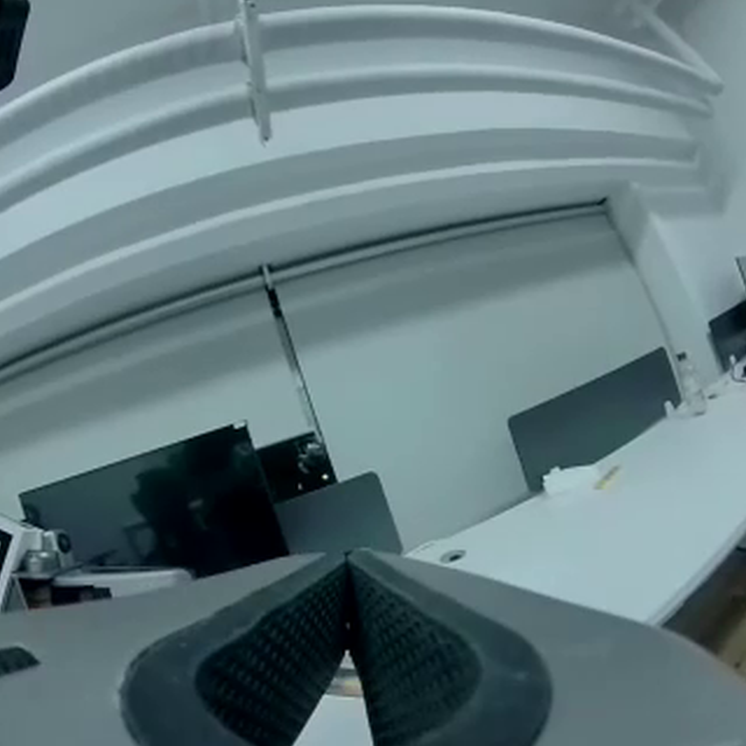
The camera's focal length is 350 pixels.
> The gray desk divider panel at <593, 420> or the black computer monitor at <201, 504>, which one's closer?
black computer monitor
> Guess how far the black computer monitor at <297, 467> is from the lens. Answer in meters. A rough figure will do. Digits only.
1.16
